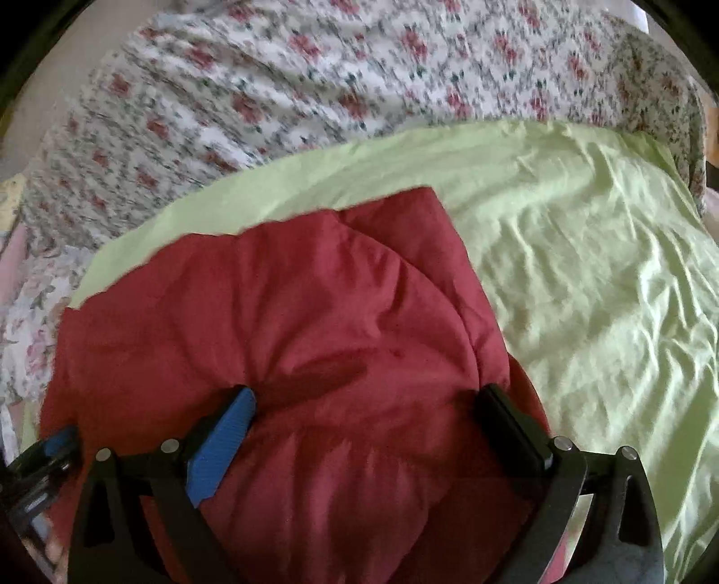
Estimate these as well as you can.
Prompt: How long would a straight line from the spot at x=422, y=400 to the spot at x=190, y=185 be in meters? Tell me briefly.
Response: Around 0.462 metres.

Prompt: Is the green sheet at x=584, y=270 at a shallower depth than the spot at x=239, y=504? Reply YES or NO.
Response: NO

